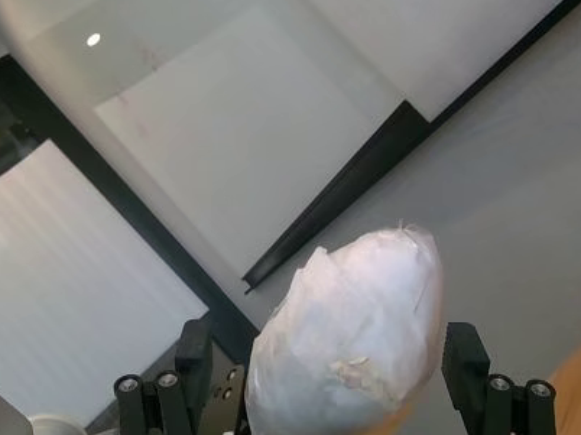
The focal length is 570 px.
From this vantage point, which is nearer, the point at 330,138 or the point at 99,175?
the point at 330,138

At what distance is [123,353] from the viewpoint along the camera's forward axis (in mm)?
2214

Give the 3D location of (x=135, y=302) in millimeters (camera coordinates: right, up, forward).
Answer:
(-610, -333, 2258)

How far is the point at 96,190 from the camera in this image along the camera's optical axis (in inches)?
91.51

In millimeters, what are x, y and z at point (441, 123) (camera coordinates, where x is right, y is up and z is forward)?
(185, 115, 692)

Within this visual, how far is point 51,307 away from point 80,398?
35.8 cm

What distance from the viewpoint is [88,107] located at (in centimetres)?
199.3

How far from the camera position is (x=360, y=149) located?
0.89m

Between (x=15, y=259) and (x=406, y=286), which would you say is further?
(x=15, y=259)

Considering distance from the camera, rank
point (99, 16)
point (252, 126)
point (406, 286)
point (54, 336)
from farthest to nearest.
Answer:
point (54, 336) → point (99, 16) → point (252, 126) → point (406, 286)

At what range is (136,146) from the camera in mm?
1858

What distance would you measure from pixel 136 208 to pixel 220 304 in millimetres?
515

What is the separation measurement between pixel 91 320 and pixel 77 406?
31.6 centimetres

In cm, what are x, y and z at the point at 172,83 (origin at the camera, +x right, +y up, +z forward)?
(-26.7, 30.5, 128.0)

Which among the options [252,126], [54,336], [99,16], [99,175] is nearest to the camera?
[252,126]

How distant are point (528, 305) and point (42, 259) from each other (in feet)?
6.27

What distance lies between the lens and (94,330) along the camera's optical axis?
2.21m

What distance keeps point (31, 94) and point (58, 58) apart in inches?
25.89

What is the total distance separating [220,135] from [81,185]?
1.25m

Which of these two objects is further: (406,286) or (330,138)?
(330,138)

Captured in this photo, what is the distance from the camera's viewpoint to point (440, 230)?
2.930 feet

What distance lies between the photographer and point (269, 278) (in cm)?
171.8

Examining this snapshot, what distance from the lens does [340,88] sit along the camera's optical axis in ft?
2.72
